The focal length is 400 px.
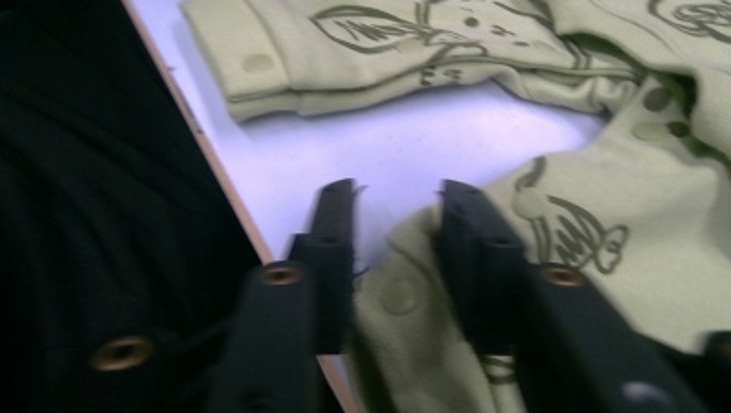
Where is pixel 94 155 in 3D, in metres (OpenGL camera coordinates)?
(-0.122, 0.023, -0.179)

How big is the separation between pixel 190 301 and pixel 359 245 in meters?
0.098

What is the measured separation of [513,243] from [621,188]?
0.204 feet

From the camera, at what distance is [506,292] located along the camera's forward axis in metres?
0.073

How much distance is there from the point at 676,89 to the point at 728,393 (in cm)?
10.5

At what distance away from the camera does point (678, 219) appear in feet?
0.325

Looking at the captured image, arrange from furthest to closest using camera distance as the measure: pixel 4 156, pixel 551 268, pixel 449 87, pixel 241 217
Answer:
1. pixel 4 156
2. pixel 449 87
3. pixel 241 217
4. pixel 551 268

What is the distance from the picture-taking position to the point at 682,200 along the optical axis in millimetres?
106

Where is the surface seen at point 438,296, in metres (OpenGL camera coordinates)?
(0.016, -0.020, -0.089)

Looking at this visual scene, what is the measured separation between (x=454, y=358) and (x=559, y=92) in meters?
0.098

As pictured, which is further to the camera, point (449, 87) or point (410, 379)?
point (449, 87)

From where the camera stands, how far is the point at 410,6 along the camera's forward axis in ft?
0.502

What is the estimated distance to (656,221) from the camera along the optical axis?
0.098m

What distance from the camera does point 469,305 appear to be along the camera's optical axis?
0.251ft

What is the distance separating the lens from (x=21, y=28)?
0.210 metres

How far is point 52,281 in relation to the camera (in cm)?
14.9

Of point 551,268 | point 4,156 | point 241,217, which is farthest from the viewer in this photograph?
point 4,156

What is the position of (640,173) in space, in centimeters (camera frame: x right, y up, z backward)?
(8.1, 1.0, -11.6)

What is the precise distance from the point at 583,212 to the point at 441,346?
47 millimetres

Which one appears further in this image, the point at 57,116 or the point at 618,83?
the point at 57,116

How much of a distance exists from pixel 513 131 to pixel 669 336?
0.243 feet

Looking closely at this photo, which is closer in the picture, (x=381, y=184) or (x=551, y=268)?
(x=551, y=268)

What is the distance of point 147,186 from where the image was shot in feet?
0.595
